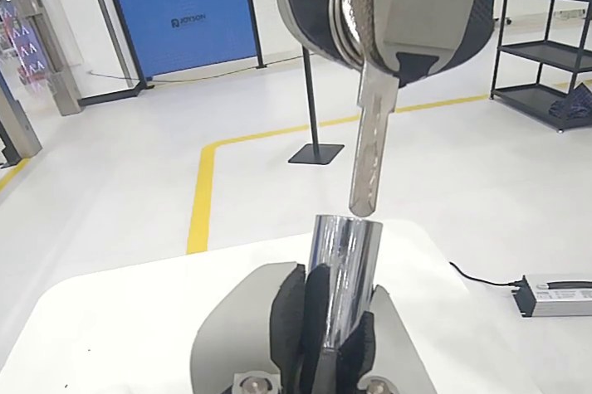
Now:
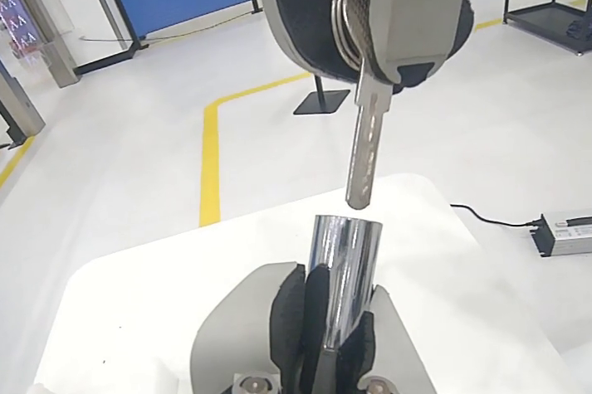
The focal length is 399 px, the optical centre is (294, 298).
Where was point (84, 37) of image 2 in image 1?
[92, 71]
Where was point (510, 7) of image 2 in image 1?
[497, 84]
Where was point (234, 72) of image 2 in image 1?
[234, 118]
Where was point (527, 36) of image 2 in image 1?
[512, 111]
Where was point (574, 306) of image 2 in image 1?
[555, 368]
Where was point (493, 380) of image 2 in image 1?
out of view
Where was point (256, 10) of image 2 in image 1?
[260, 65]
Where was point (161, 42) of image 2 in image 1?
[166, 85]
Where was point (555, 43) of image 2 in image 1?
[538, 120]
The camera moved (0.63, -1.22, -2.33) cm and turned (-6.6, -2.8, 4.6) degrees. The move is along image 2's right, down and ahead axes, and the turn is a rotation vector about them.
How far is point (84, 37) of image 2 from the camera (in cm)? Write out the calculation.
Same point in image 1: (92, 71)
Lens distortion: too large to triangulate
Depth ≈ 414.8 cm
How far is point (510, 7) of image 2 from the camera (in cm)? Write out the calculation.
Same point in image 1: (497, 84)
Lens distortion: too large to triangulate
Depth ≈ 275.5 cm
